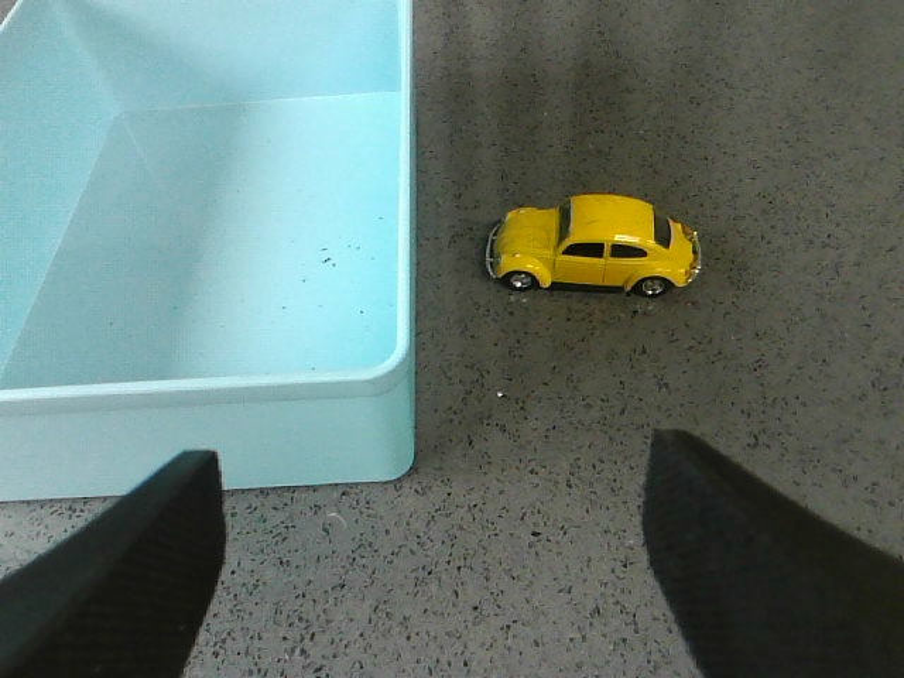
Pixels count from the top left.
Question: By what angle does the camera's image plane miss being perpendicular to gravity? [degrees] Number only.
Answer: 36

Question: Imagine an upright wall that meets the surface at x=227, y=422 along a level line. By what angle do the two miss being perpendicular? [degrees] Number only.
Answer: 86

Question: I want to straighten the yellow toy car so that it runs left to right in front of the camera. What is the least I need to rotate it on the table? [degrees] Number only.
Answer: 11

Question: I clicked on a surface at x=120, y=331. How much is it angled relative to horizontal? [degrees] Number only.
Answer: 0

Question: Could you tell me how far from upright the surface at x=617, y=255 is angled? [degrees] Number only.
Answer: 3

